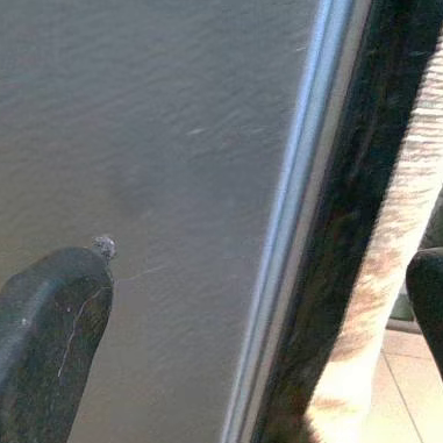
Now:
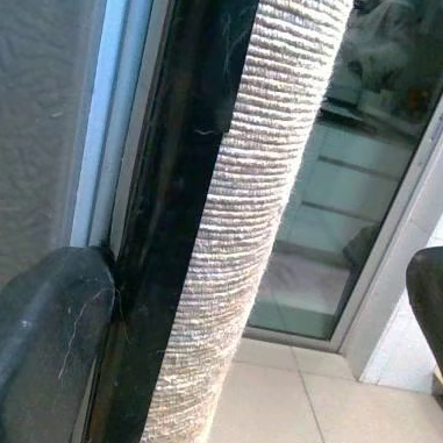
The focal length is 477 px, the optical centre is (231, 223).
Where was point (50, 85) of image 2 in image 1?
[291, 21]
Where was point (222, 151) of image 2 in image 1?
[427, 64]
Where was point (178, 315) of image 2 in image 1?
[380, 210]
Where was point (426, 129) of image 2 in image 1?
out of view
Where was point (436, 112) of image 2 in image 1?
out of view
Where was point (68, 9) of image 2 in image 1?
out of view
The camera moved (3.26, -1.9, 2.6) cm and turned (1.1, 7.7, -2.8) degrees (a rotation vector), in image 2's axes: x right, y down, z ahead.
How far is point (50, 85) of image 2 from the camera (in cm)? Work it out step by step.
In image 1: (291, 21)
Lens distortion: small
With the camera's turn undone = (291, 21) rotated by (-1.1, -7.7, 2.8) degrees = (236, 35)
Parallax in x = 236 - 50 = 186 px
Pixels from centre = 236 - 231 = 5 px
Depth = (focal length · move right - pixels from centre · move ahead) / parallax = (477 · 3.26 - 5 · 2.6) / 186 = (1555.02 - 13) / 186 = 1542.02 / 186 = 8.3 cm
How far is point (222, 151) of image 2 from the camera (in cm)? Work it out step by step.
In image 1: (427, 64)
Lens distortion: small
With the camera's turn undone = (427, 64) rotated by (-1.1, -7.7, 2.8) degrees = (362, 89)
Parallax in x = 362 - 222 = 140 px
Pixels from centre = 362 - 231 = 131 px
Depth = (focal length · move right - pixels from centre · move ahead) / parallax = (477 · 3.26 - 131 · 2.6) / 140 = (1555.02 - 340.6) / 140 = 1214.42 / 140 = 8.7 cm
